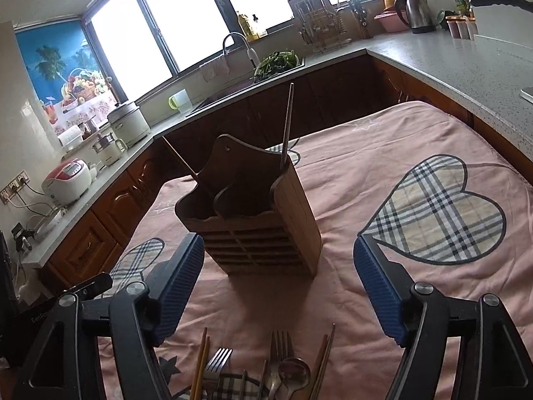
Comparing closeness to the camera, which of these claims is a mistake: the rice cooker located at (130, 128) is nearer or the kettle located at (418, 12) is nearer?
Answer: the rice cooker is nearer
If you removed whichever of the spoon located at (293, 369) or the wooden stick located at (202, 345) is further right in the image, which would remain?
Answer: the wooden stick
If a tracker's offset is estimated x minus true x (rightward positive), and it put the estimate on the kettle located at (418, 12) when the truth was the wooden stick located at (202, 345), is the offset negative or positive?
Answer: positive
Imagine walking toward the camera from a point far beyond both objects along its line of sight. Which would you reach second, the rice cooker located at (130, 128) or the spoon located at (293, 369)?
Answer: the spoon
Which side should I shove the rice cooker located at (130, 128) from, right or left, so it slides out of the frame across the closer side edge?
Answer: right
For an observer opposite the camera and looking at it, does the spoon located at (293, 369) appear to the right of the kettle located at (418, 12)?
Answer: yes
